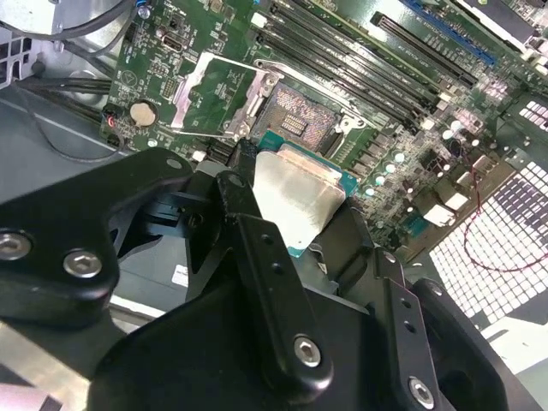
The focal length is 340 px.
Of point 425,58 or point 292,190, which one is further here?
point 425,58

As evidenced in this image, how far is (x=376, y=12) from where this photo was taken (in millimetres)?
233

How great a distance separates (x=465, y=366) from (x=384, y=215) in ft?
0.827

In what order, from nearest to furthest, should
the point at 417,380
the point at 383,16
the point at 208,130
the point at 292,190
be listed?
the point at 417,380 < the point at 292,190 < the point at 383,16 < the point at 208,130

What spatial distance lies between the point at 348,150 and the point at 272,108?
7.5 centimetres

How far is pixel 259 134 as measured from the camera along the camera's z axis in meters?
0.282

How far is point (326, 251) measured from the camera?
14.6 cm

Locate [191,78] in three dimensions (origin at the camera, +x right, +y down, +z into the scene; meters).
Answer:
(-0.051, -0.080, 0.215)

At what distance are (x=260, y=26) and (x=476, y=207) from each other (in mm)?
224

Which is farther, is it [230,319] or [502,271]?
[502,271]

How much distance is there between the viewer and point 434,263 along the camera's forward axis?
30.2cm

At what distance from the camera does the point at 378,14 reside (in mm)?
233

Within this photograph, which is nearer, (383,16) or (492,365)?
(492,365)

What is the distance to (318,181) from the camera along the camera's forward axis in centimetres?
14.0

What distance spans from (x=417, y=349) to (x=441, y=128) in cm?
24.9

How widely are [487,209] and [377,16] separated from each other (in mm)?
173

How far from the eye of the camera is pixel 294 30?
0.238 m

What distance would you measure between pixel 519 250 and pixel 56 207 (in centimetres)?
27.6

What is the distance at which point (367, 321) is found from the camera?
88 millimetres

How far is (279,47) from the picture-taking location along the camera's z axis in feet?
0.806

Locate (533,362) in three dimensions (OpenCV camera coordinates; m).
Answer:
(0.403, 0.245, 0.520)

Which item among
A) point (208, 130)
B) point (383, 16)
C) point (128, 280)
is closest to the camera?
point (128, 280)

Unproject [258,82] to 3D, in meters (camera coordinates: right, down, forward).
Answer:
(-0.011, -0.092, 0.257)
